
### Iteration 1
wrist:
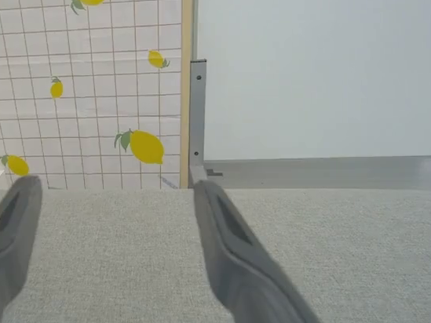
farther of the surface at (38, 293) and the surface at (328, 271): surface at (328, 271)

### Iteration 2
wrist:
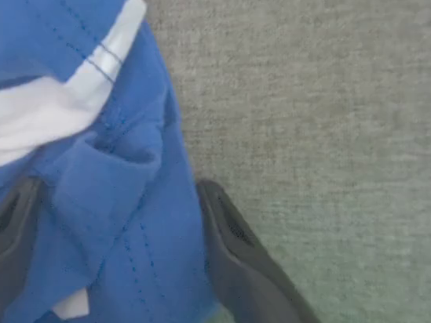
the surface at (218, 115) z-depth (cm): 10.3
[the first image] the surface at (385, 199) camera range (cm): 46.3
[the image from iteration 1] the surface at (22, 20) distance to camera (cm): 76.1
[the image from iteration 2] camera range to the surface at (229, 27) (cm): 10.4
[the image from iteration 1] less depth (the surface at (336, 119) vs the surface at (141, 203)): surface at (141, 203)
